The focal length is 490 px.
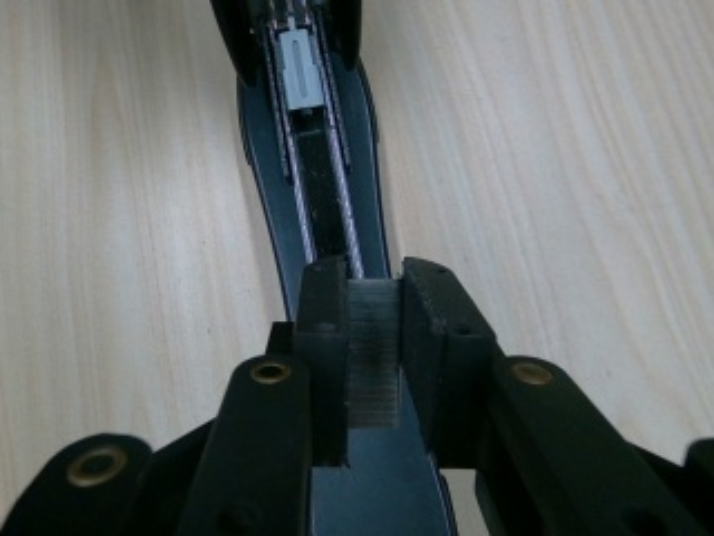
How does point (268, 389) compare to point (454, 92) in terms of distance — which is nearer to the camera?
point (268, 389)

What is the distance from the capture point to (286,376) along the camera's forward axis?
0.071 m

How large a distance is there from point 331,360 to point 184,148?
0.154 meters

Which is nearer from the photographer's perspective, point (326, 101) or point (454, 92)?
point (326, 101)

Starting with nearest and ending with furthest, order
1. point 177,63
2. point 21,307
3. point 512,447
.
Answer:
point 512,447 → point 21,307 → point 177,63

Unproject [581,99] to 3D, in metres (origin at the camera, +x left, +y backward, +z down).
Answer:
(-0.094, -0.207, -0.071)

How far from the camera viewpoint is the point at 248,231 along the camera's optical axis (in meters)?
0.193

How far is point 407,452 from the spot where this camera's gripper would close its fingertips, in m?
0.077

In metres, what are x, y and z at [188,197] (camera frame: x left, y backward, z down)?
(0.069, -0.195, -0.029)

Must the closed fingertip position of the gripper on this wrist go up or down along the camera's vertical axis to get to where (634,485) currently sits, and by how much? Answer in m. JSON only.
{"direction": "down", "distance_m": 0.016}

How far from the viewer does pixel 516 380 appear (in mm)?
71

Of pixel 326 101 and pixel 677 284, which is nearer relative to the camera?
pixel 326 101

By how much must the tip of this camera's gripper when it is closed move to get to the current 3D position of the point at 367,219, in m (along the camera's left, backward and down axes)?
(0.000, -0.060, -0.023)

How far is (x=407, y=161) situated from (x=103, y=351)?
0.466 ft

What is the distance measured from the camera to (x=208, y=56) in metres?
0.207

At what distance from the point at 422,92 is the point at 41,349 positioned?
0.186 metres

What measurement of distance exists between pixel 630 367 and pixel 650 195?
6.9cm

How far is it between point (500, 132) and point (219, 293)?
0.132 meters

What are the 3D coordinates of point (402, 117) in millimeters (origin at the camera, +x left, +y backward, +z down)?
(-19, -204, -63)

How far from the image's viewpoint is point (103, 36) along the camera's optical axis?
0.680 feet

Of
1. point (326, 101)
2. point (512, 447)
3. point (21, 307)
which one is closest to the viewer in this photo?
point (512, 447)

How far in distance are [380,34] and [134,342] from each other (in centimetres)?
16.4

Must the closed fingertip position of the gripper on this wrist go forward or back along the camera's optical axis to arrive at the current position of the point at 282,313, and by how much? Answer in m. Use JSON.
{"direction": "forward", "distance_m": 0.074}

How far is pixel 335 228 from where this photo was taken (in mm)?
153

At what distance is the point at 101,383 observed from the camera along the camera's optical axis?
0.181 metres

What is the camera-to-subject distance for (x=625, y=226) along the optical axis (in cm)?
19.7

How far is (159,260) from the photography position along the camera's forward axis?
190mm
